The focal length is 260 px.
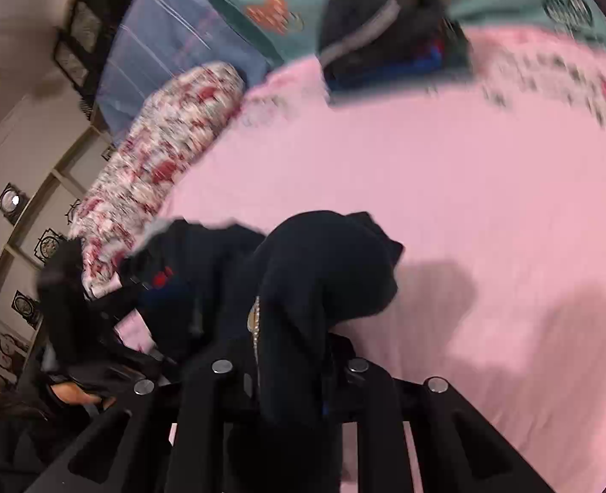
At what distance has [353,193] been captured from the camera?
0.256 meters

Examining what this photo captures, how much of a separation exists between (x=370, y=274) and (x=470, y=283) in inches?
3.75

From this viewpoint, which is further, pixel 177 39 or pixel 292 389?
pixel 177 39

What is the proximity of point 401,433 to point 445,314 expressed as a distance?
0.113 metres

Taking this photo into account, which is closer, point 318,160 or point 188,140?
point 318,160

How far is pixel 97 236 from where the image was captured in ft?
1.692

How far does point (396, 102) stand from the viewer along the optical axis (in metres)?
0.315

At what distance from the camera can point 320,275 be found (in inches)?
3.68

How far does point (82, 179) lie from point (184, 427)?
2.834 meters

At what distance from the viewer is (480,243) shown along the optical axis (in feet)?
0.506

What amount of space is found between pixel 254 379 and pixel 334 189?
0.756 feet

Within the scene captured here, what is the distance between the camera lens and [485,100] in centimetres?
22.5

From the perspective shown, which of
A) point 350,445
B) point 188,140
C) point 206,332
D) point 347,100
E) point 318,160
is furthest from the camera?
point 188,140

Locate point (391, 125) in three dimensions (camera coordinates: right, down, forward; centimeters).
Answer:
(11.2, -15.0, 29.0)

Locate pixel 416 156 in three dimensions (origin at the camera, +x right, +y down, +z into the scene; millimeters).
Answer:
(116, -91, 238)

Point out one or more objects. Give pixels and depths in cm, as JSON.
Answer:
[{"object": "pants", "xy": [315, 278], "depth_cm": 9.3}]

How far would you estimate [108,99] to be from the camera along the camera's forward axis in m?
1.103

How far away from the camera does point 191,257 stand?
27.7cm
